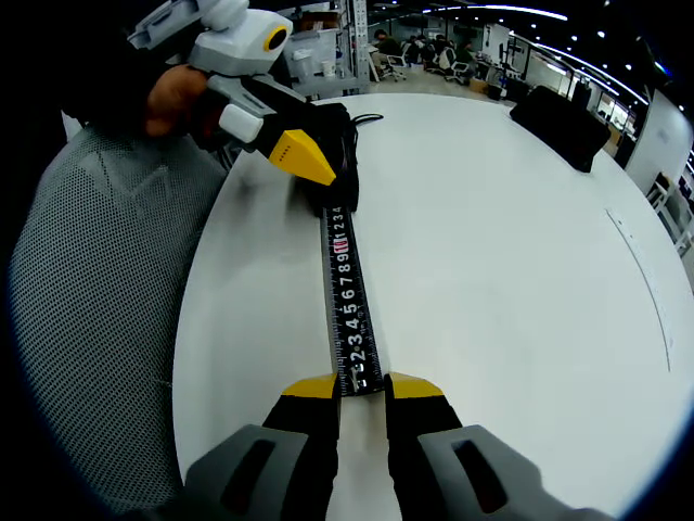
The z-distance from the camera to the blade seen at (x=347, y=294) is 0.140 m.
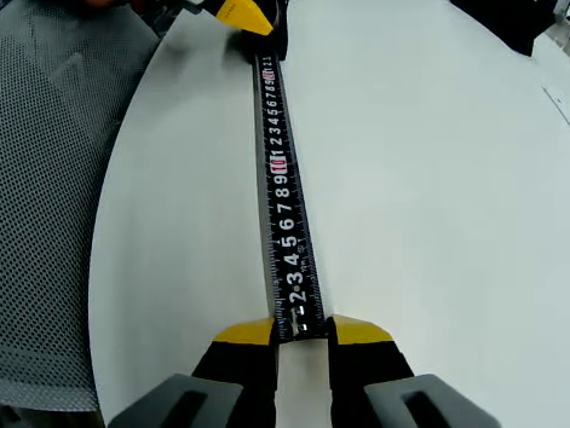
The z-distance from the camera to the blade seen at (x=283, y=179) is 0.152 m.
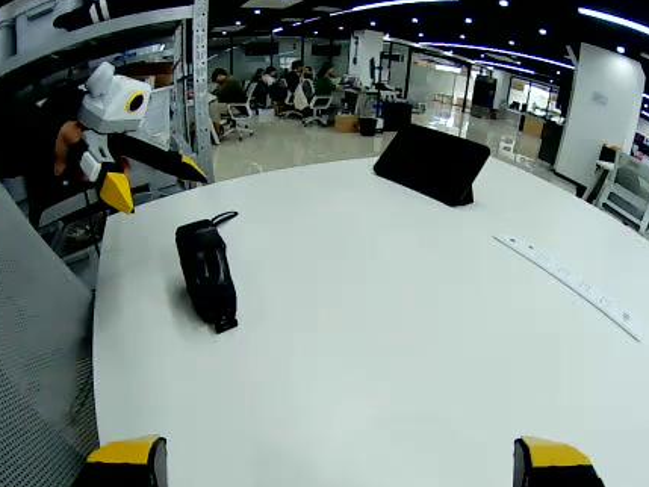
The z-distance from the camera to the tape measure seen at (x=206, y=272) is 0.290 m.
